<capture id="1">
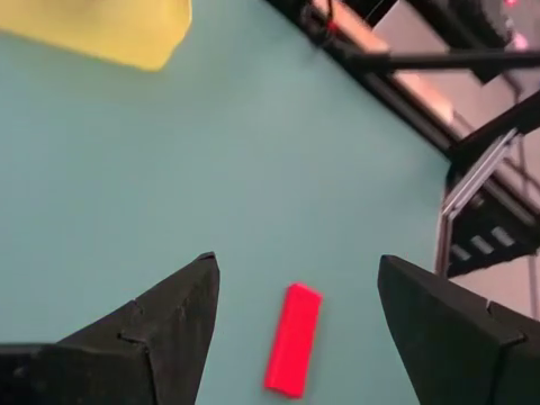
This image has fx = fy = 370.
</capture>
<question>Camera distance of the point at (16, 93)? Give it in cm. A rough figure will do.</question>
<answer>approximately 28 cm</answer>
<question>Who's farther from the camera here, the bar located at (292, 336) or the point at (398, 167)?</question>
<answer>the point at (398, 167)</answer>
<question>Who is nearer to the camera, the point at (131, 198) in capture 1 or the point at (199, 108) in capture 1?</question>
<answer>the point at (131, 198) in capture 1</answer>
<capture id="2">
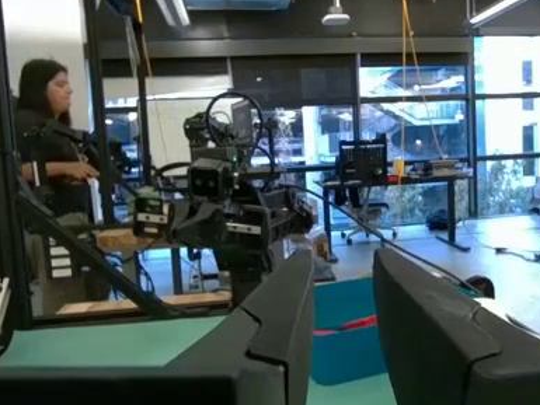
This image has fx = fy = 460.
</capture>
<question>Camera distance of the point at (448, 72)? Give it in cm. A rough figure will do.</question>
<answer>approximately 454 cm</answer>
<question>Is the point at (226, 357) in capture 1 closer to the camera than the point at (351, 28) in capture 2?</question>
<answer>yep</answer>
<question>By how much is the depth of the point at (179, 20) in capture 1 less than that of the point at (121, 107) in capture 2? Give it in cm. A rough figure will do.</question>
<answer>342 cm</answer>
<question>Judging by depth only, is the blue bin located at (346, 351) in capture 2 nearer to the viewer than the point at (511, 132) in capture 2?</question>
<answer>yep</answer>
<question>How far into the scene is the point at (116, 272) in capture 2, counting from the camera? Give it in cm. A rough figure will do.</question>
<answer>approximately 75 cm</answer>
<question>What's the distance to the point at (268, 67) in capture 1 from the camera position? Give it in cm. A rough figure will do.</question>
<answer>approximately 46 cm</answer>
